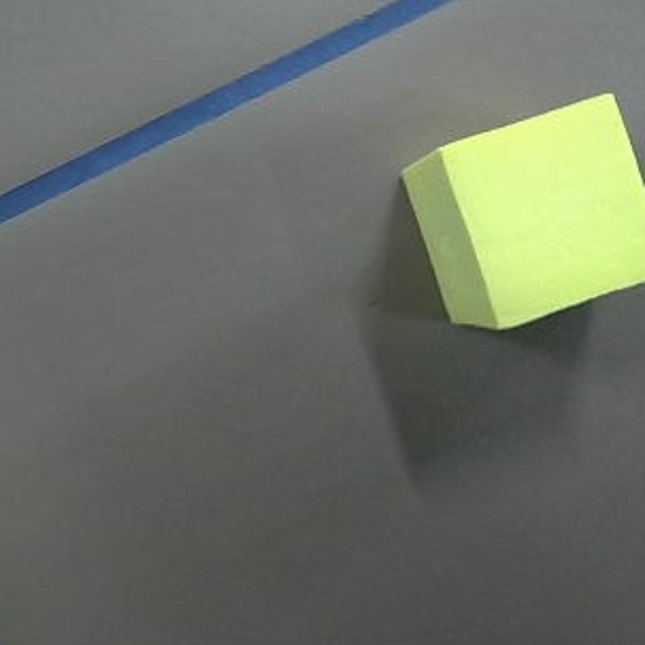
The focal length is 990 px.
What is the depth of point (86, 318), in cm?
37.9
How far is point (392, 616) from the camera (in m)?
0.375
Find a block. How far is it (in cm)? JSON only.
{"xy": [533, 209], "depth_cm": 31.9}
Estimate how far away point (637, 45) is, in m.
0.381
